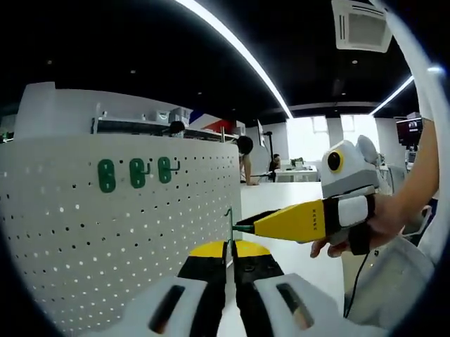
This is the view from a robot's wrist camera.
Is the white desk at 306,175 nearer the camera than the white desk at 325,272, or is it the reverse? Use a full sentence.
Of the white desk at 306,175 and the white desk at 325,272, the one in front from the camera's view is the white desk at 325,272.
